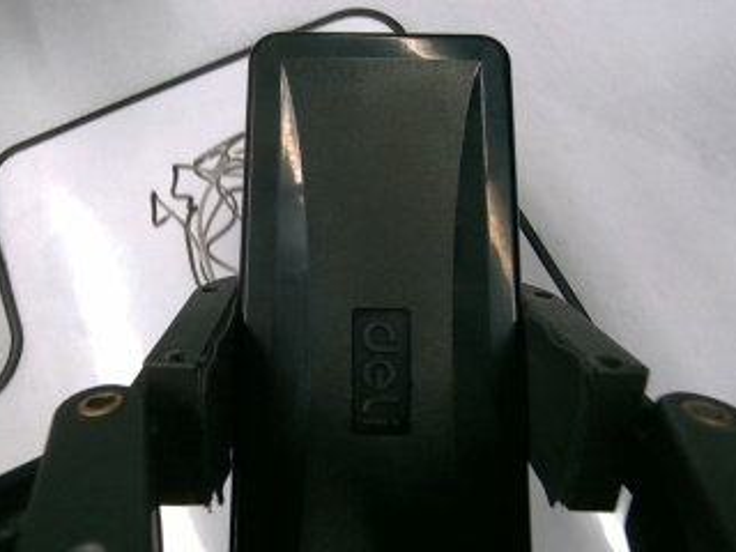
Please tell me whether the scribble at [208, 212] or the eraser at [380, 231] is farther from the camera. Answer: the scribble
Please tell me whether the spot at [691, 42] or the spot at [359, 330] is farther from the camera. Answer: the spot at [691, 42]
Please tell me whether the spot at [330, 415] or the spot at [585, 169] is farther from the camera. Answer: the spot at [585, 169]
